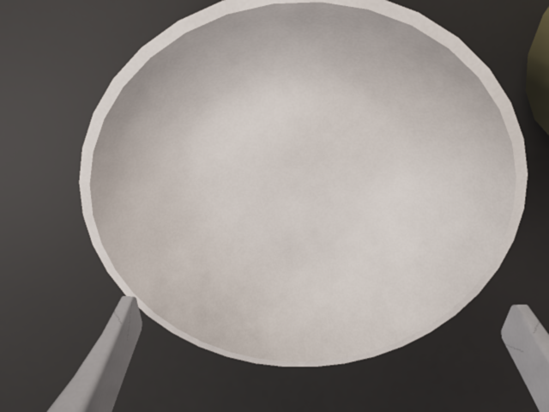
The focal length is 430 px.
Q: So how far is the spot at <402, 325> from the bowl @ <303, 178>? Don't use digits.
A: Sixty-six millimetres.
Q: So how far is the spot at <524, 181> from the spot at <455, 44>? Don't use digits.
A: Forty-seven millimetres.
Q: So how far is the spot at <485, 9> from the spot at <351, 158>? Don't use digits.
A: Fifty-nine millimetres.
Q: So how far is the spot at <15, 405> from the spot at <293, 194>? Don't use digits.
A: Two hundred nine millimetres.
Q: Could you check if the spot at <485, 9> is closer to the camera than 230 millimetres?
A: Yes.
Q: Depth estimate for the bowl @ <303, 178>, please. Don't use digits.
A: One hundred fifty-six millimetres.
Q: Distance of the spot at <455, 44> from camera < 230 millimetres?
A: Yes.
